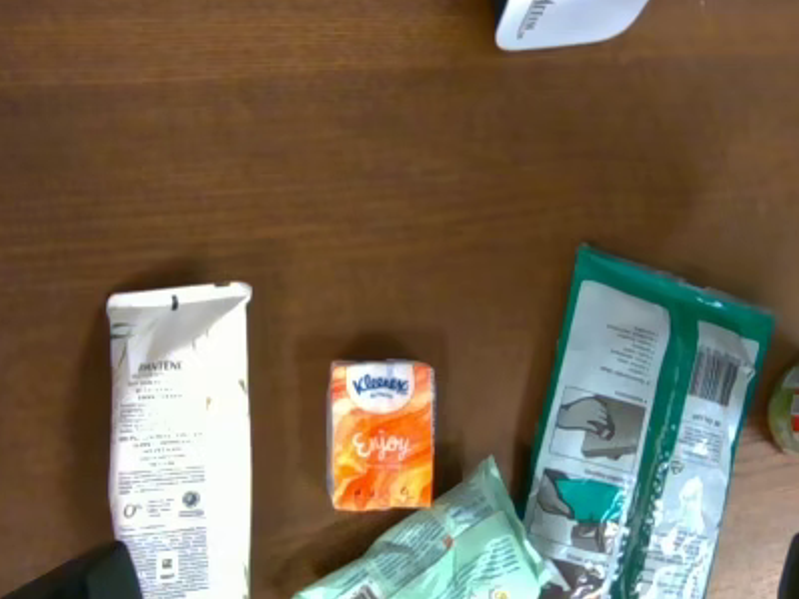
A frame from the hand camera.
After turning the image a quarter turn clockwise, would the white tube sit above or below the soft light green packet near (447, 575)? Above
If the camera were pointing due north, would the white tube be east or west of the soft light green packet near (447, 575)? West
